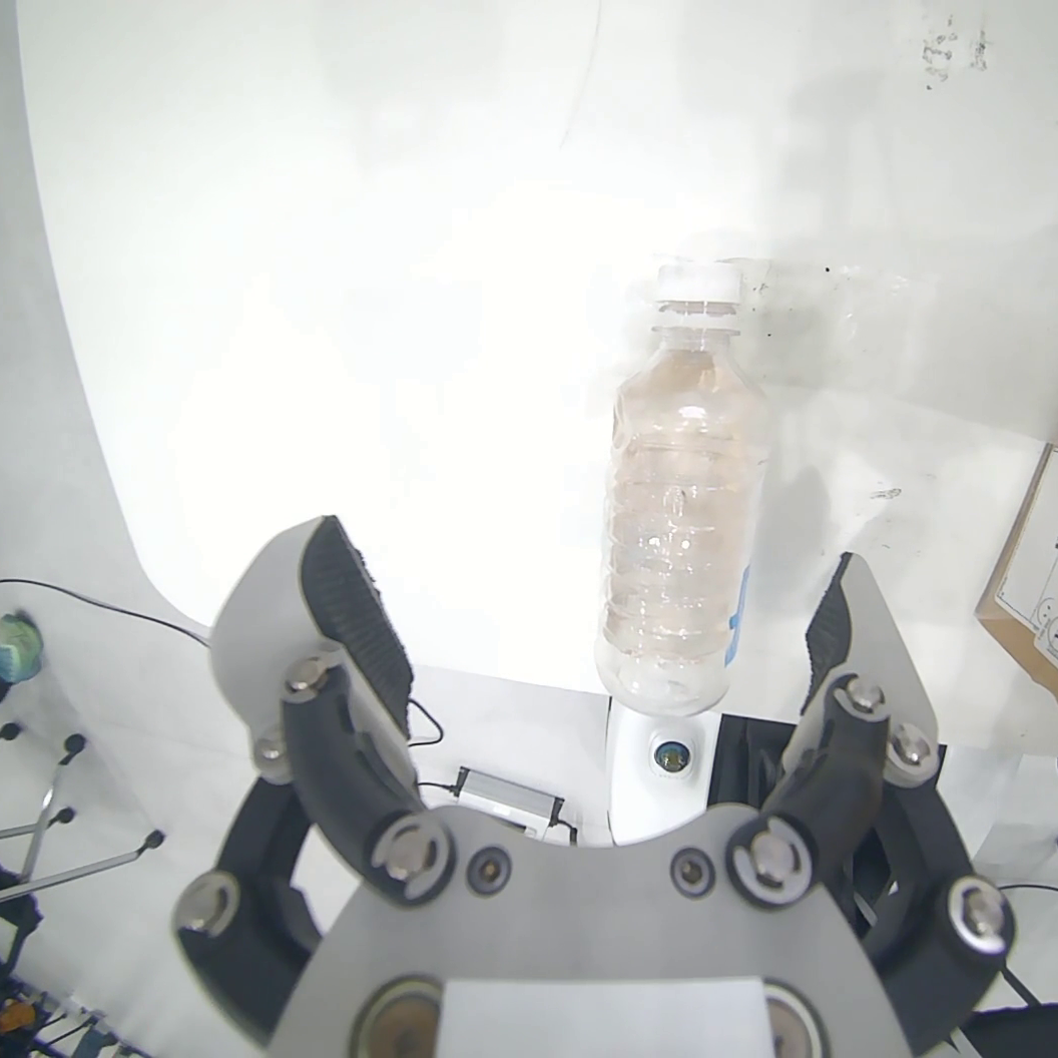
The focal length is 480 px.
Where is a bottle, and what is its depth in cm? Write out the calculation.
Position in the image: (689, 424)
Edges: (665, 714), (708, 264)
Apparent span = sqrt((708 - 665)^2 + (714 - 264)^2) = 452 px
Physical span: about 17.6 cm
Distance = focal length * physical span / apparent span = 480 * 17.6 / 452 = 18.7 cm
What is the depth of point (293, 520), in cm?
26.9
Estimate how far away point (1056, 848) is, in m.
1.119
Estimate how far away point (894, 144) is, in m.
0.164
